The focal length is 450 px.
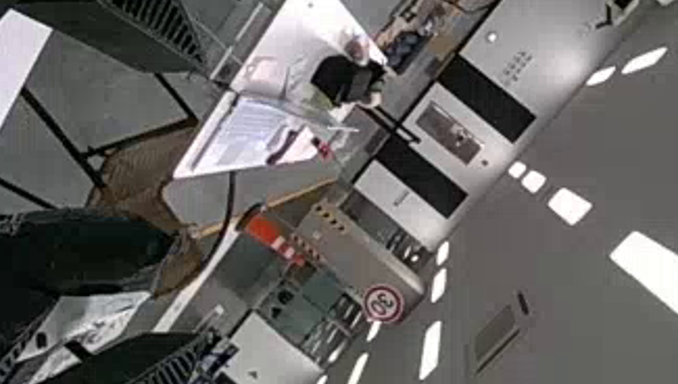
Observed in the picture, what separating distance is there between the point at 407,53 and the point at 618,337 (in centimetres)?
381.1

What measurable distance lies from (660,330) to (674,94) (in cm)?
318.1

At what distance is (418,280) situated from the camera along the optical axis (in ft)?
26.845

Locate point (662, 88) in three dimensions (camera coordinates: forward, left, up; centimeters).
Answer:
(476.5, -360.6, 115.6)

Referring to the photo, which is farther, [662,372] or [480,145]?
[480,145]

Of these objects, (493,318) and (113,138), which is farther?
(493,318)

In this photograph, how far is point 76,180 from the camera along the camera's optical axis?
2237 mm

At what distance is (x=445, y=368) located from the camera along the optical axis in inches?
180.79

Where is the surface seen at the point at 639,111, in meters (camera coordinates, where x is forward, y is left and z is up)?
(4.889, -3.424, 0.919)

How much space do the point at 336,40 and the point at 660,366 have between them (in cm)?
221.4

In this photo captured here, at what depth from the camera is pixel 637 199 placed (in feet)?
11.519

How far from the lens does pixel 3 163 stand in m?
1.828

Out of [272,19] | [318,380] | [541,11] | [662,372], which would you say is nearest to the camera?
[272,19]

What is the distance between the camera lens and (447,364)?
457.8cm

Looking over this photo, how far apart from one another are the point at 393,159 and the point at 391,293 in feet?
15.680

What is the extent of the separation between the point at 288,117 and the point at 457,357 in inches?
149.03

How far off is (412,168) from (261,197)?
15.990 ft

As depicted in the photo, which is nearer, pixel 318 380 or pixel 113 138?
pixel 113 138

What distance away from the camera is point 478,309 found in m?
4.943

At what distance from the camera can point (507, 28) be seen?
8.609 m

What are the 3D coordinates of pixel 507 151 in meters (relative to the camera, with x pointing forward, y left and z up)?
(9.001, -3.460, 0.831)

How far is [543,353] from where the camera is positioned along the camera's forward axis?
3.153 meters

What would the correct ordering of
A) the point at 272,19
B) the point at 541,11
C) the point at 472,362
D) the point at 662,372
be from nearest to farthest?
1. the point at 272,19
2. the point at 662,372
3. the point at 472,362
4. the point at 541,11
